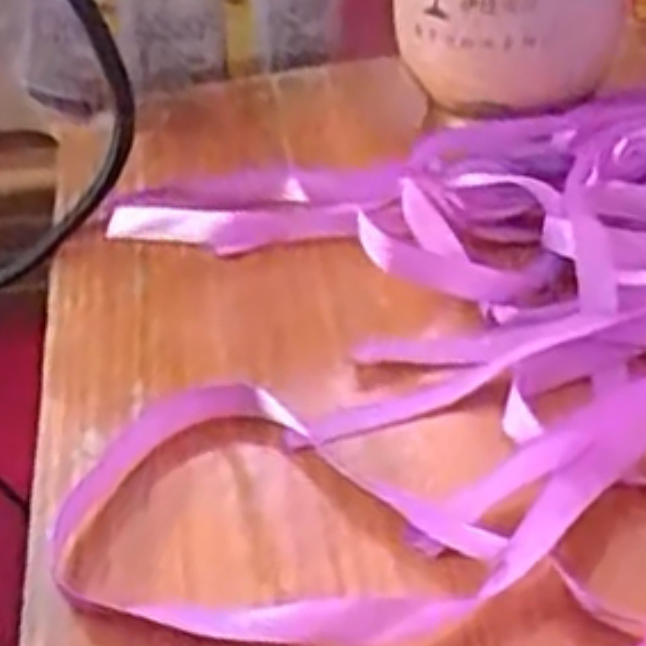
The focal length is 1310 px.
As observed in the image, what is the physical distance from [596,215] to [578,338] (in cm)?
4.8

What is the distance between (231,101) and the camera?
50.6cm

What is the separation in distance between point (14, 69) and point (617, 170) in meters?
0.29

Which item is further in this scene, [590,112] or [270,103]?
[270,103]

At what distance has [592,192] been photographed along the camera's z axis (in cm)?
37.5

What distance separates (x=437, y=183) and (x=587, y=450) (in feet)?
0.42

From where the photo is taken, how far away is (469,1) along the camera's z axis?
417 mm

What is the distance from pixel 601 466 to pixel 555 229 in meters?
0.09

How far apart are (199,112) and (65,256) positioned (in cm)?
10.5

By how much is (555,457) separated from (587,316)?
0.184 feet

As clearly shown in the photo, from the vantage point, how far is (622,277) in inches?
13.89

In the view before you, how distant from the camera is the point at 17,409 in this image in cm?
57.2

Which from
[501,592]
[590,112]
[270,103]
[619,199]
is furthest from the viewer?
[270,103]

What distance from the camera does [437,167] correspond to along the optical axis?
39.9 cm

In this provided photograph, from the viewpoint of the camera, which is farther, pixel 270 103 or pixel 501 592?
pixel 270 103

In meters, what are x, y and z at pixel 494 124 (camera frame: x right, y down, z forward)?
(0.054, -0.062, 0.408)

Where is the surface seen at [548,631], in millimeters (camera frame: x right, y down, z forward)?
(47, 65, 272)

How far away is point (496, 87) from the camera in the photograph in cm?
43.3

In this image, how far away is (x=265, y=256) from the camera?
40.7cm

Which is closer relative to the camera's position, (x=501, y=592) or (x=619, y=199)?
(x=501, y=592)

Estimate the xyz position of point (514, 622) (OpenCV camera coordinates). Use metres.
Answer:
(0.040, 0.063, 0.271)

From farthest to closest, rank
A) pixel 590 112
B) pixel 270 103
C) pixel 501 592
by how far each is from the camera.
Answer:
pixel 270 103
pixel 590 112
pixel 501 592

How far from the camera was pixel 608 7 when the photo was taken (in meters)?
0.45
